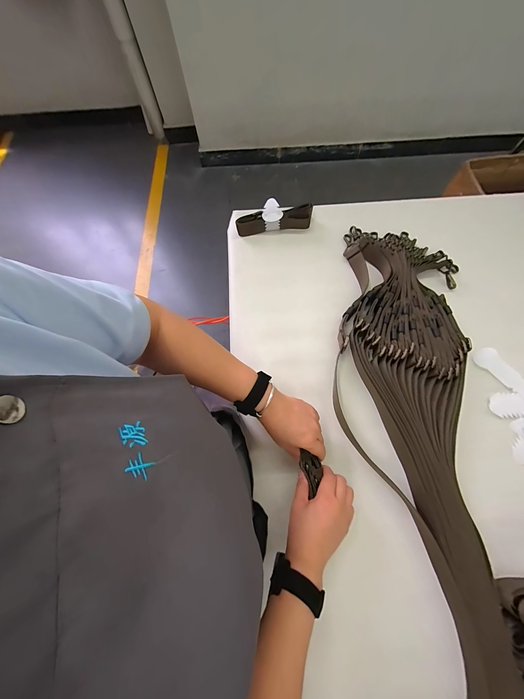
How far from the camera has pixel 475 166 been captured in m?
0.913

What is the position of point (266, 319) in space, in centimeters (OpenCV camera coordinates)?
(1.1, -6.8, 56.6)

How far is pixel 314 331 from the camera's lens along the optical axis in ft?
1.807

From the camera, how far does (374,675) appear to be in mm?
361

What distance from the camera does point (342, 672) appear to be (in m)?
0.374

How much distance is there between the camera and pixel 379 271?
0.571 metres

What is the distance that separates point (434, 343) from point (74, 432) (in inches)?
22.50

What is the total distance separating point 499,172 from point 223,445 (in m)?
1.344

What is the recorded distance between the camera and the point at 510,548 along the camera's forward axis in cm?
39.9

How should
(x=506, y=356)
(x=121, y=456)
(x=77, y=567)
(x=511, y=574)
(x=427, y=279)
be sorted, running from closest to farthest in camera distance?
1. (x=77, y=567)
2. (x=121, y=456)
3. (x=511, y=574)
4. (x=506, y=356)
5. (x=427, y=279)

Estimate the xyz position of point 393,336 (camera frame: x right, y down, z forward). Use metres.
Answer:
(0.266, -0.026, 0.503)

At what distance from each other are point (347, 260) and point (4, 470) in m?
0.654

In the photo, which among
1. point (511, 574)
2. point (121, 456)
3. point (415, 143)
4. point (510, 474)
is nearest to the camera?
point (121, 456)

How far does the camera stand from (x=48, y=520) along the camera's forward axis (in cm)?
12.3

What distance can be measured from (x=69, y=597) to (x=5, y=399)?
4.05 inches

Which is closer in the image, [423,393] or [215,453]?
[215,453]

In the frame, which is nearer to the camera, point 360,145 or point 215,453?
point 215,453

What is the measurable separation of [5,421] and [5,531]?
0.164ft

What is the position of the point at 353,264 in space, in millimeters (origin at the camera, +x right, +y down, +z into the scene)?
(219, -204, 597)

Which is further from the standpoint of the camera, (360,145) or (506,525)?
(360,145)

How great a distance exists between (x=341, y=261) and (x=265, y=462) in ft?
1.614

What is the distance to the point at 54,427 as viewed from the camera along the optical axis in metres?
0.142

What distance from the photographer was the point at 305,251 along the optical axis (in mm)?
632
